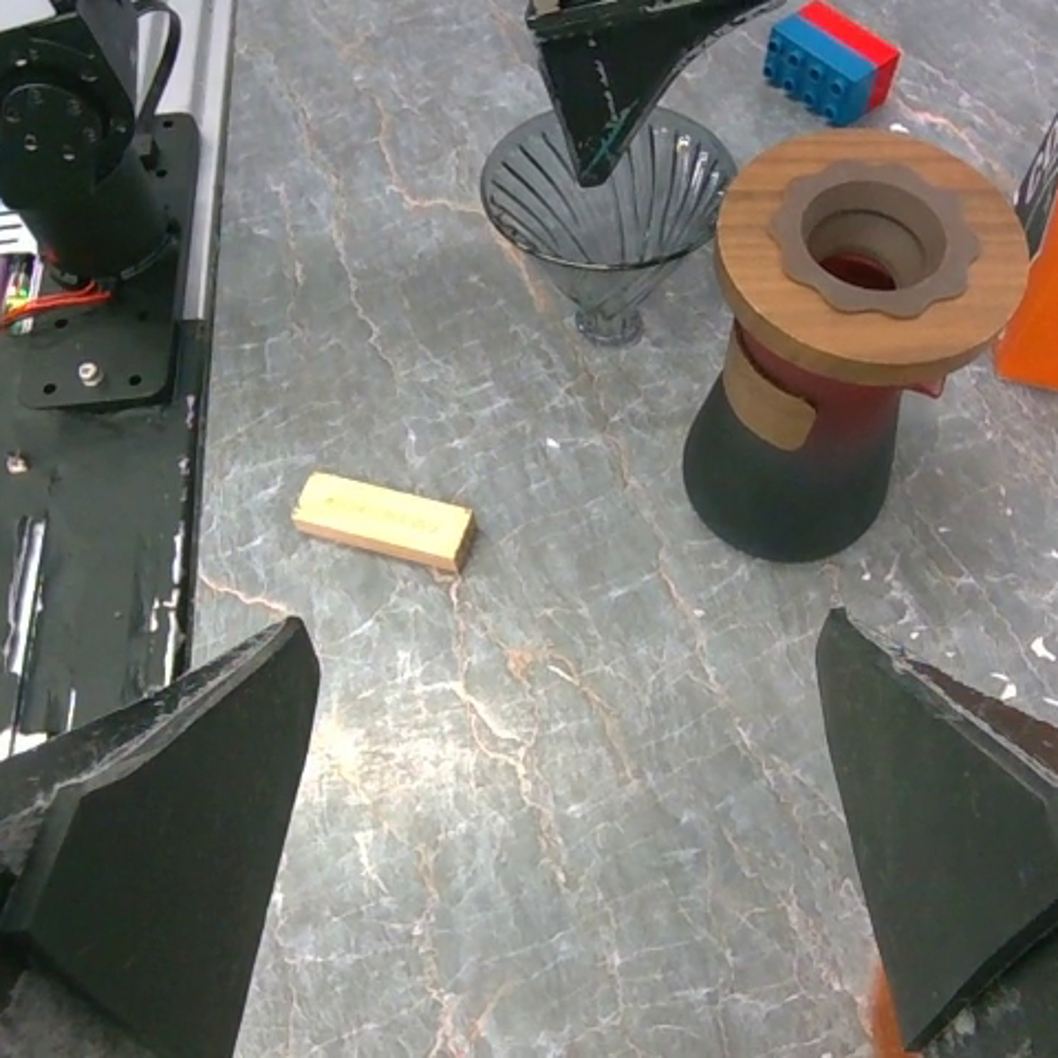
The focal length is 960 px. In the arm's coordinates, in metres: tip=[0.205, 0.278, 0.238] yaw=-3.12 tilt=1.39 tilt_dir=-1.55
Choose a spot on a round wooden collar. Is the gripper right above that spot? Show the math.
Round wooden collar: pixel (869, 336)
Going straight down, the gripper lands at: (565, 878)
Offset right in the picture ≈ 0.092 m
Offset up in the picture ≈ 0.134 m
Picture right, in the arm's axes = (cos(yaw), sin(yaw)) = (cos(-3.12), sin(-3.12)) = (-1.000, -0.022)
Picture up, in the arm's axes = (-sin(yaw), cos(yaw)) = (0.022, -1.000)
Move = offset right * picture right + offset up * picture up = 0.092 * (-1.000, -0.022) + 0.134 * (0.022, -1.000) = (-0.089, -0.136) m
Goal = tip + move = (0.205, 0.278) + (-0.089, -0.136) = (0.116, 0.142) m
Distance to move = sqrt((-0.089)^2 + (-0.136)^2) = 0.163 m
Lined up (within 0.02 m)? 0.163 >= 0.02, so no
